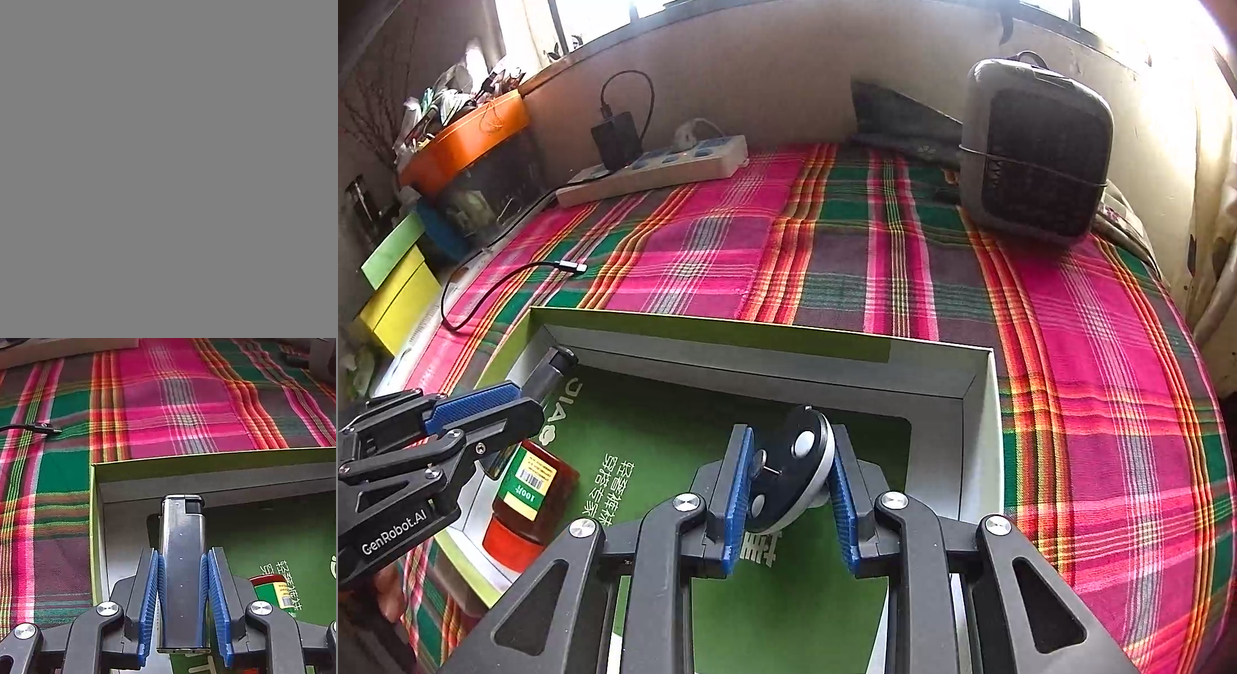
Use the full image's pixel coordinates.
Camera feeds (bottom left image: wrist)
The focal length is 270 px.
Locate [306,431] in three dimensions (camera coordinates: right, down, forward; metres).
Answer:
(0.128, -0.067, 0.225)

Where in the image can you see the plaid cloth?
(163, 406)

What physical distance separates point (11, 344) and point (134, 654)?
0.350 meters

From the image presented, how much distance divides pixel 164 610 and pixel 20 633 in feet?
0.198

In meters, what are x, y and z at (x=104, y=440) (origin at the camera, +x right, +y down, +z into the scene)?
(-0.048, -0.049, 0.198)

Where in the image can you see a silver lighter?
(182, 570)

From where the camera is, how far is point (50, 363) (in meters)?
0.268

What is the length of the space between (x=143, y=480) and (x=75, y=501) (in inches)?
1.87

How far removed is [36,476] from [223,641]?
0.160 metres

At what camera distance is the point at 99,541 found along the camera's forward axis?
0.132 metres

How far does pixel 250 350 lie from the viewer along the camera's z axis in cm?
31.7

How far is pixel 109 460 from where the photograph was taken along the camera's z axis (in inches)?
7.40

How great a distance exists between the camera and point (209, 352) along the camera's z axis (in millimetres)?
301

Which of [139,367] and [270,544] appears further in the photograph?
[139,367]

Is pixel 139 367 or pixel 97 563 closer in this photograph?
pixel 97 563

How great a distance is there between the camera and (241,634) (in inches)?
2.84

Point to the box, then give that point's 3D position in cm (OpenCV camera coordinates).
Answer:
(243, 455), at (4.3, -2.9, 15.2)

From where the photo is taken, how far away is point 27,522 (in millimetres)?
156

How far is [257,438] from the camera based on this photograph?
0.212 metres

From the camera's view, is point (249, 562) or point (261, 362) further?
point (261, 362)
